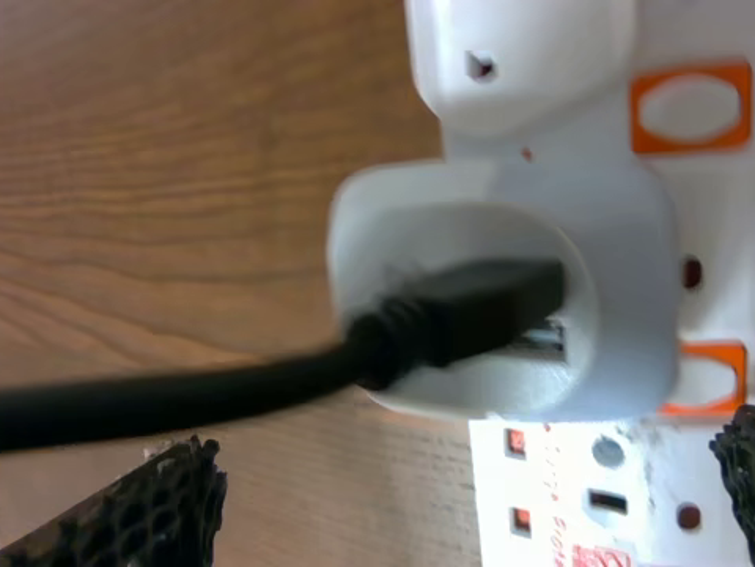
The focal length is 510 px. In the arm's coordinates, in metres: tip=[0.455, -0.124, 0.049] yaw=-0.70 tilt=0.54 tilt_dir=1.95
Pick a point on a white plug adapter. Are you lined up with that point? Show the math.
White plug adapter: at (428, 214)
Spot straight below the gripper: (546, 370)
Offset right in the picture ≈ -0.003 m
Offset up in the picture ≈ 0.047 m
Picture right, in the arm's axes = (cos(yaw), sin(yaw)) = (cos(-0.70), sin(-0.70)) = (0.765, -0.644)
Picture up, in the arm's axes = (-sin(yaw), cos(yaw)) = (0.644, 0.765)
Move = offset right × picture right + offset up × picture up = -0.003 × (0.765, -0.644) + 0.047 × (0.644, 0.765) = (0.028, 0.038) m
Target = tip + move = (0.455, -0.124) + (0.028, 0.038) = (0.483, -0.086) m
Length of the move = √(0.028² + 0.038²) = 0.047 m
Lined up (within 0.02 m)? 0.047 ≥ 0.02, so no
